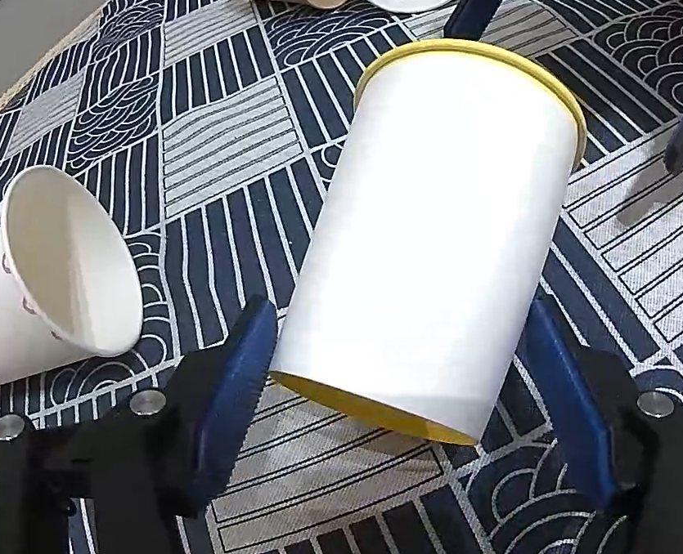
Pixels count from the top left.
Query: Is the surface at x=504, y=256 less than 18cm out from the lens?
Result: Yes
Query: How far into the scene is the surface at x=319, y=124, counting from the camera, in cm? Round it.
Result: 23cm
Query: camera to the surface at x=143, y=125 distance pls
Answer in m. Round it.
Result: 0.27m
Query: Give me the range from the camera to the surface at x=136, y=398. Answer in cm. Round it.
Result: 9cm
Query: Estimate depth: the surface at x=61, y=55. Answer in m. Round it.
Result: 0.39m
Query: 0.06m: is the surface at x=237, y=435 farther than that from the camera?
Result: Yes
